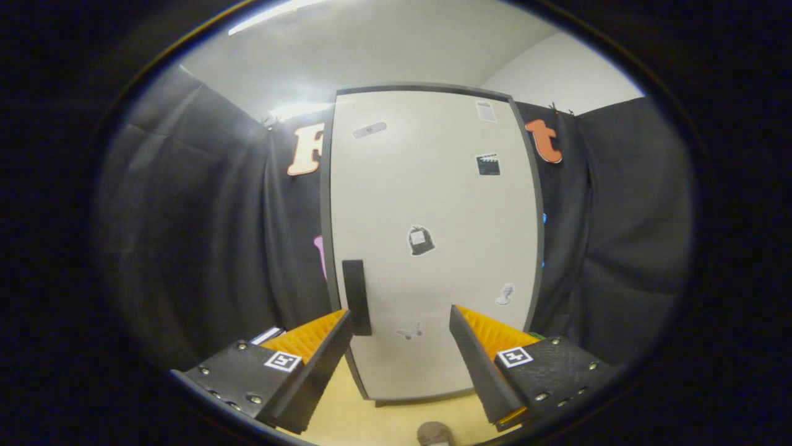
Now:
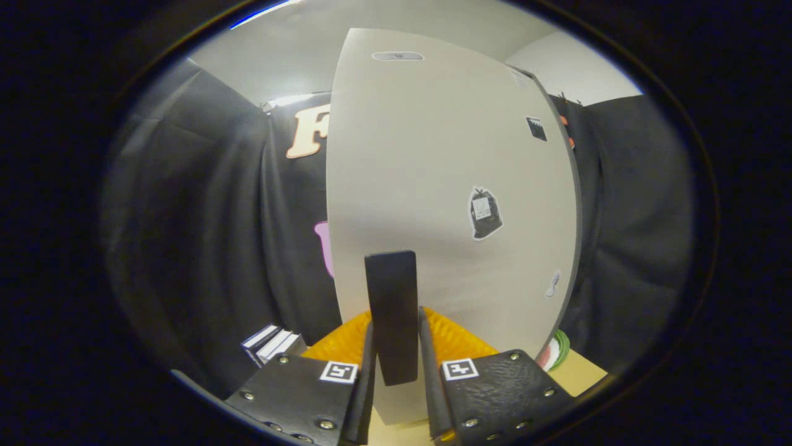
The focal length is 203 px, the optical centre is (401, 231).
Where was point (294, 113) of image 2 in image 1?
[294, 129]
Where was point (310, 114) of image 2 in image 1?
[309, 132]
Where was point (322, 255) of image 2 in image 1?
[320, 264]
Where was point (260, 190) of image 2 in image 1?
[263, 203]
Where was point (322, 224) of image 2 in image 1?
[320, 238]
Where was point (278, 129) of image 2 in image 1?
[279, 144]
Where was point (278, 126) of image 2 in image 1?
[279, 141]
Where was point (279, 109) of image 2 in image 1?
[279, 125]
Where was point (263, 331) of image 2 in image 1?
[266, 333]
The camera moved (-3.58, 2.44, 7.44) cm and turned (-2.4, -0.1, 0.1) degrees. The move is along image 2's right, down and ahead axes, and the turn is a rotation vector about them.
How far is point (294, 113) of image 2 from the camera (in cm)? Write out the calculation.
In image 1: (294, 129)
Lens distortion: too large to triangulate
Estimated depth ≈ 75.2 cm
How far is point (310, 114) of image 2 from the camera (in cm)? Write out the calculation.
In image 1: (309, 132)
Lens distortion: too large to triangulate
Estimated depth ≈ 74.5 cm
